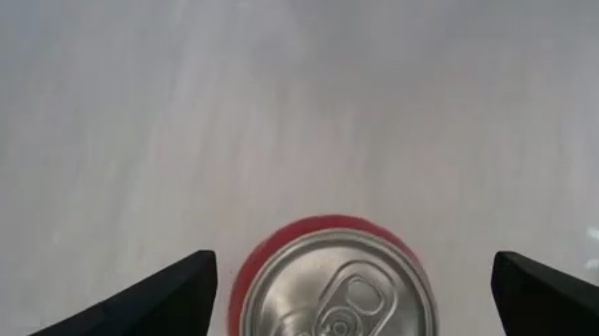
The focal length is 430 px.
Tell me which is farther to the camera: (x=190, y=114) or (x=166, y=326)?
(x=190, y=114)

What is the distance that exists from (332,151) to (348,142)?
1.1 centimetres

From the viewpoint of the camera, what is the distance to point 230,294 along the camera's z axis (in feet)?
0.760

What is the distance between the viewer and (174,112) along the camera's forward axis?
0.818 feet

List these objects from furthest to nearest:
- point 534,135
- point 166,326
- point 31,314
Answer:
1. point 534,135
2. point 31,314
3. point 166,326

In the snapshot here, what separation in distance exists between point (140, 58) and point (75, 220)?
0.100 meters

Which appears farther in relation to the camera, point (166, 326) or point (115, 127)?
point (115, 127)

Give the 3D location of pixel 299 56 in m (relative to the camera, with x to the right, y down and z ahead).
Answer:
(0.000, -0.065, 0.260)

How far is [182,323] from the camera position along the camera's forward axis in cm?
8.4

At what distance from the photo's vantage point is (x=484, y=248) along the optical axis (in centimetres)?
24.4

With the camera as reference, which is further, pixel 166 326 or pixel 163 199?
pixel 163 199

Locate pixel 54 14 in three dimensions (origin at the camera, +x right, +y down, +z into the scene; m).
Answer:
(-0.143, -0.090, 0.257)

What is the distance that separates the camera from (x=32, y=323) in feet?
0.733

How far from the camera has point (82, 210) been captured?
0.775 ft

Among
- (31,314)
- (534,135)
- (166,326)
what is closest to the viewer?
(166,326)

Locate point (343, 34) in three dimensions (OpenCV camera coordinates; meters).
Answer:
(0.026, -0.080, 0.264)

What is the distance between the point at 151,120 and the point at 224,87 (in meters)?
0.046

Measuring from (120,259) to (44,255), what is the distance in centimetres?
4.1

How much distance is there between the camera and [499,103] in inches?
10.29

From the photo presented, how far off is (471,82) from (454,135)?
0.035 m

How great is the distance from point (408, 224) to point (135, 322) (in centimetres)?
19.8

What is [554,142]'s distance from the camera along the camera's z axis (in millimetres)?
259

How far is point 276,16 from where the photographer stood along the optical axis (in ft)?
0.867
